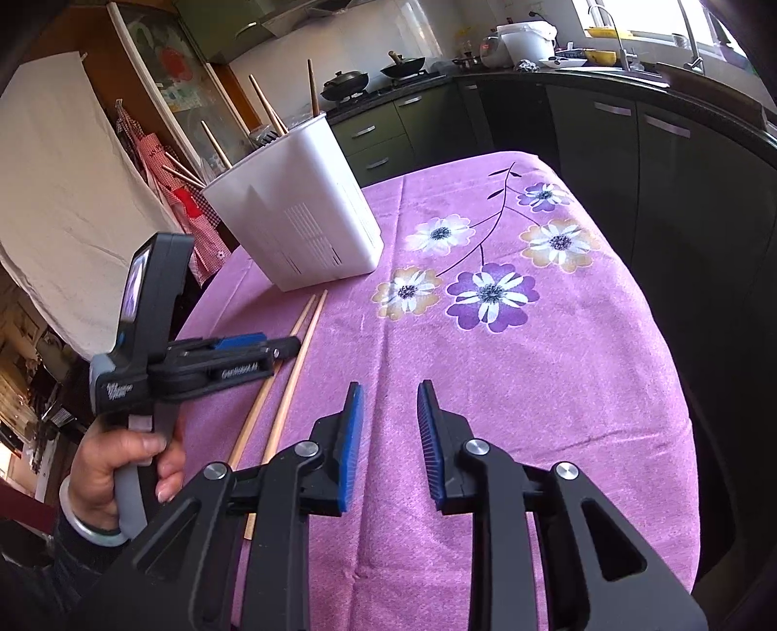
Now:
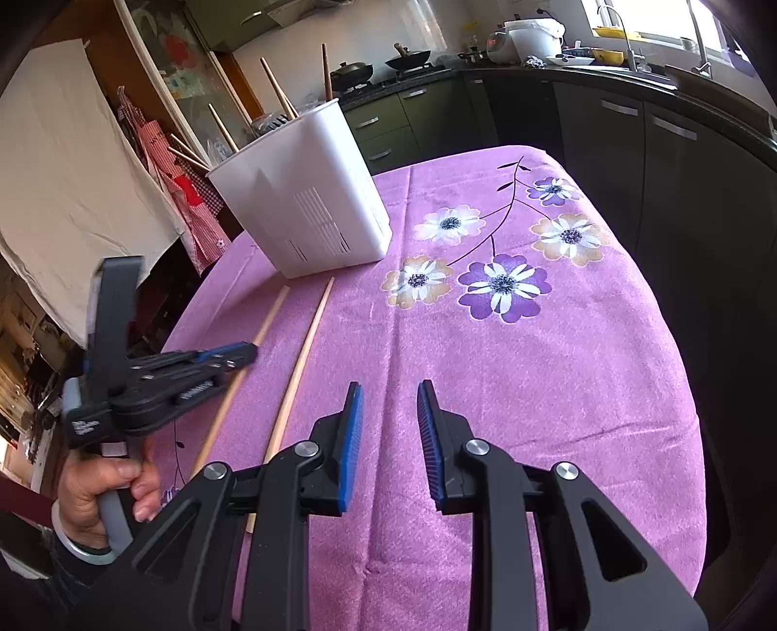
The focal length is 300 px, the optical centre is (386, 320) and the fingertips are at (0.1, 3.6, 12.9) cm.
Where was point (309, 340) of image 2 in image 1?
[303, 352]
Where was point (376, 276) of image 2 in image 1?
[367, 288]
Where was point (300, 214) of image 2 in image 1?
[292, 228]
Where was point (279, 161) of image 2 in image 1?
[269, 177]
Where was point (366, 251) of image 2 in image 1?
[357, 263]
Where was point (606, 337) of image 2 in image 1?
[594, 344]
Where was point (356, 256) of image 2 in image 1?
[348, 268]
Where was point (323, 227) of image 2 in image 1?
[314, 241]
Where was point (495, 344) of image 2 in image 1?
[482, 354]
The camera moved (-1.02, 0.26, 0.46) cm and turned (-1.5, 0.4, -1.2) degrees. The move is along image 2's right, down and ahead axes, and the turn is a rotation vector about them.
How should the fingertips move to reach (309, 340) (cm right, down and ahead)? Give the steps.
In image 1: (303, 352)
Lens distortion: small
With the camera's turn undone = (303, 352) rotated by (1.5, -0.4, 1.2) degrees = (300, 342)
Shift in x = 300 - 309 = -9 px, too small to triangulate
Estimated depth: about 25.3 cm
Right of the camera = (x - centre x) * depth / focal length = (309 - 386) * 25.3 / 300 = -6.5 cm
Down from the camera = (y - centre y) * depth / focal length = (340 - 320) * 25.3 / 300 = 1.7 cm
Offset = (right, down, depth) - fingertips = (-6.5, 1.7, 25.3) - (0.1, 3.6, 12.9) = (-6.6, -1.9, 12.4) cm
Would closing now pinch that exact spot? no
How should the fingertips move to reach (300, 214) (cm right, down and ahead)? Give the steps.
In image 1: (292, 228)
Lens distortion: small
With the camera's turn undone = (292, 228) rotated by (1.5, -0.4, 1.2) degrees = (291, 217)
Shift in x = 291 - 300 = -9 px, too small to triangulate
Estimated depth: about 25.9 cm
Right of the camera: about -7.9 cm
Down from the camera: about -9.9 cm
Offset = (right, down, depth) - fingertips = (-7.9, -9.9, 25.9) - (0.1, 3.6, 12.9) = (-8.0, -13.5, 13.0) cm
Would closing now pinch that exact spot? no
